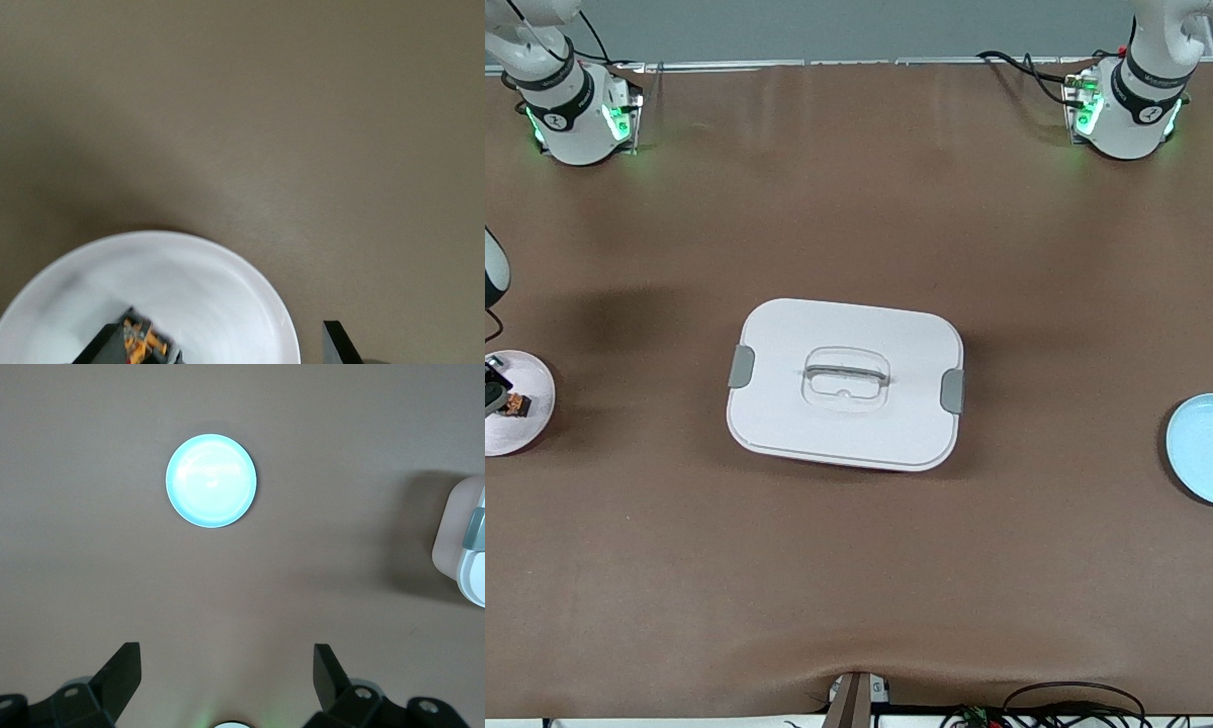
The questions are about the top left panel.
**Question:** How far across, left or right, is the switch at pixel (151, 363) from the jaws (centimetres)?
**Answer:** 4.1 centimetres left

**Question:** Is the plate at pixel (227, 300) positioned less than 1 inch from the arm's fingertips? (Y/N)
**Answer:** N

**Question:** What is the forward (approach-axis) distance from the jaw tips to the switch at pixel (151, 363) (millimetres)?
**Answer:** around 17 millimetres

